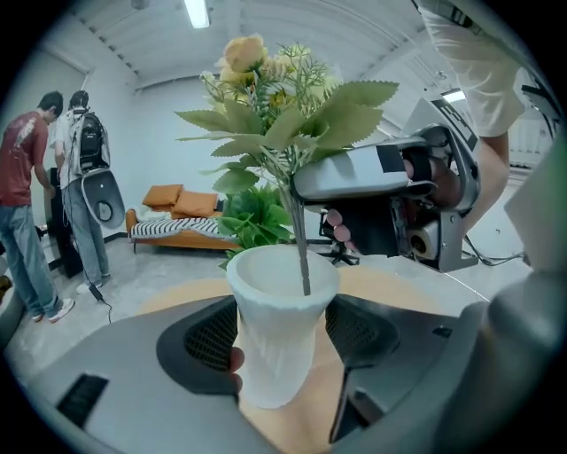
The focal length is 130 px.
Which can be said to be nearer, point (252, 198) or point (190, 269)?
point (252, 198)

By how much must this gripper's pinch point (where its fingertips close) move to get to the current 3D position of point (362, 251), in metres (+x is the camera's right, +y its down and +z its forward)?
(0.075, -0.030, 0.014)

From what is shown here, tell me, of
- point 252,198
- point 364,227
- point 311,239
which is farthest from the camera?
point 311,239

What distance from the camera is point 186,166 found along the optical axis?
1597mm

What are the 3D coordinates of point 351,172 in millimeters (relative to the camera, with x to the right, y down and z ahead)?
(44, -35, 76)

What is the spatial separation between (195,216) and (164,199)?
499 mm

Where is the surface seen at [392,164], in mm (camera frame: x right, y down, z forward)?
(69, -40, 65)

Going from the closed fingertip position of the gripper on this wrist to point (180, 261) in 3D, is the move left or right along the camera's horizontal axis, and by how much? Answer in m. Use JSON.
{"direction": "left", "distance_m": 1.126}

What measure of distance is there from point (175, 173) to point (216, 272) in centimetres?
158.1

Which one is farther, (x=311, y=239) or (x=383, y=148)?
(x=311, y=239)

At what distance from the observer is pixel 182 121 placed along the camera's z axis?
4.608 feet

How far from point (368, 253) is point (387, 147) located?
0.322 feet

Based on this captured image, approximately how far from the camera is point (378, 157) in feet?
0.219

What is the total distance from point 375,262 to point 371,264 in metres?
0.157

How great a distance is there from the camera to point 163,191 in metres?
1.458

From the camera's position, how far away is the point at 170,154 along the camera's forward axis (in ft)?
4.889

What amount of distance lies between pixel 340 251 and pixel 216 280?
1.409 meters

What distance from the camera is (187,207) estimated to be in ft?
4.889

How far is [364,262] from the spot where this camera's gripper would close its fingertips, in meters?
1.993

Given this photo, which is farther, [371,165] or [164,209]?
[164,209]

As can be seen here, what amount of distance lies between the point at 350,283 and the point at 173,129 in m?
2.708

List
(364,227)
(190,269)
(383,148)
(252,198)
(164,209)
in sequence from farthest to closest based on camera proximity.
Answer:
(164,209) → (190,269) → (252,198) → (364,227) → (383,148)

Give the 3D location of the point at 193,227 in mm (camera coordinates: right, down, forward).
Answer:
(-927, -8, 1266)

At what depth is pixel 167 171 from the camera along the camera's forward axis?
1.538m

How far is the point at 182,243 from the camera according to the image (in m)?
1.244

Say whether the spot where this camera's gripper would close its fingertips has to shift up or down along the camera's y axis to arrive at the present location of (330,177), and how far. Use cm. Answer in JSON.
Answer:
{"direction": "up", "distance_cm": 8.7}

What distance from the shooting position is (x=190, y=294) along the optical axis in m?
0.326
